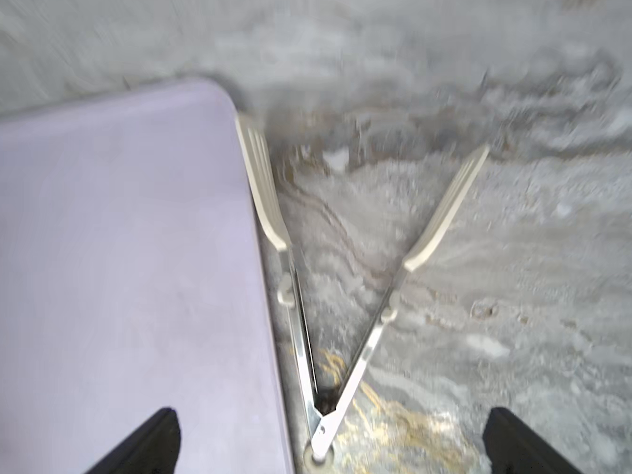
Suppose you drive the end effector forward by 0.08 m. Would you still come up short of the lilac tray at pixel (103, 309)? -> yes
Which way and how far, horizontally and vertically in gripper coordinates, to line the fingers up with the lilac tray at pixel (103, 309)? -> 20 cm left and 7 cm down
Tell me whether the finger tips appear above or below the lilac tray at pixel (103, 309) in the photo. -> below
